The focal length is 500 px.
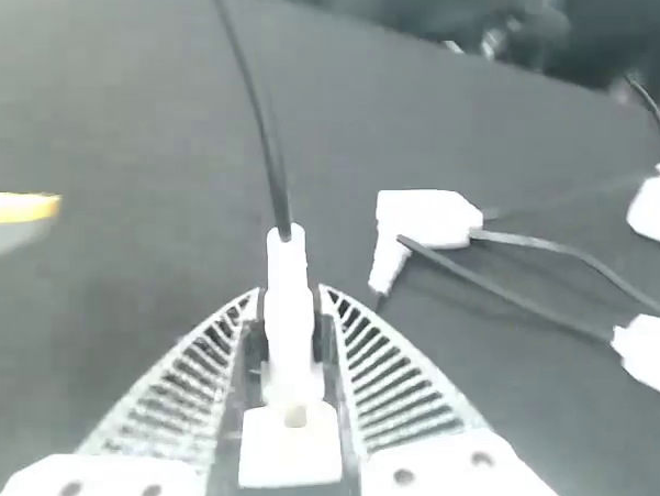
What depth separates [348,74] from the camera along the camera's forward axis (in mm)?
433

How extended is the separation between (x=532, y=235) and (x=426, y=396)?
253mm

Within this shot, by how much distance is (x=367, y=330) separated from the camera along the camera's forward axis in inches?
4.38

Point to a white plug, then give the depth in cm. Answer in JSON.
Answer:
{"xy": [287, 267], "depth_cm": 13.5}

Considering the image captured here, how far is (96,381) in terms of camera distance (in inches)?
10.21

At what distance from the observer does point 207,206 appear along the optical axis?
0.335 metres

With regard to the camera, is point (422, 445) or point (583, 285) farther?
point (583, 285)

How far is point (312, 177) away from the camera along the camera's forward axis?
0.352 meters

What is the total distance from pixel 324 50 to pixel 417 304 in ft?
0.921

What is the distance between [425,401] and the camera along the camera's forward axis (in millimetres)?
92

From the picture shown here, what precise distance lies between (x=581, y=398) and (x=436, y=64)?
12.04 inches

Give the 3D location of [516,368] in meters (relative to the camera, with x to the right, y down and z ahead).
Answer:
(0.097, 0.063, 0.262)

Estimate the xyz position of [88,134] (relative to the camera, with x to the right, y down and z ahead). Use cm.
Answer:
(-18.7, -8.7, 38.3)

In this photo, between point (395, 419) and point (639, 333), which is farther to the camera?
point (639, 333)

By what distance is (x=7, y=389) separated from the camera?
25.6 centimetres

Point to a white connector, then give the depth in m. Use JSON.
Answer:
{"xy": [425, 219], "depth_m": 0.290}

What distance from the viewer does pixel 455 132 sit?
1.254ft

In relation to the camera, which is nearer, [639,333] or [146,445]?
[146,445]

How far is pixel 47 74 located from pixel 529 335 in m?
0.441
